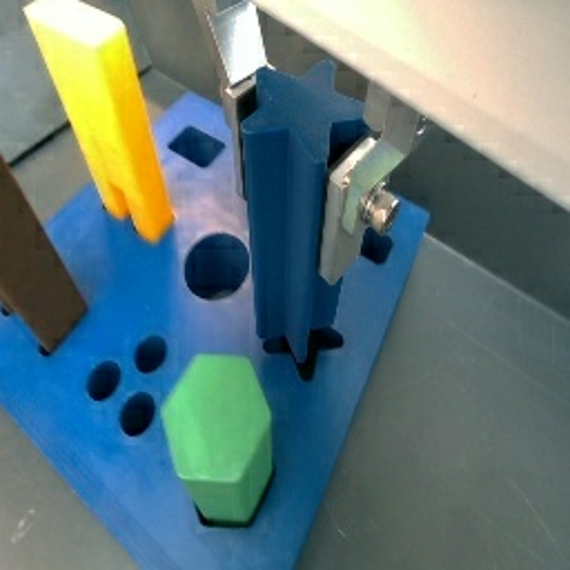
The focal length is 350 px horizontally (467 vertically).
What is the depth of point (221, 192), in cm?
25.9
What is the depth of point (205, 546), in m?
0.153
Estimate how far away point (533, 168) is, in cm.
6.2
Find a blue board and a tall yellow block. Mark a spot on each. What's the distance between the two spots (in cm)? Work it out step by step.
Blue board: pixel (134, 290), depth ≈ 21.7 cm
Tall yellow block: pixel (85, 50), depth ≈ 16.1 cm
Difference in the image plane ≈ 8.5 cm
Depth difference = 21.7 − 16.1 = 5.6 cm
Distance = √(difference in the image plane² + depth difference²) = √(8.5² + 5.6²) = 10.2 cm
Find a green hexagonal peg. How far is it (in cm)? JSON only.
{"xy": [217, 419], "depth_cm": 12.8}
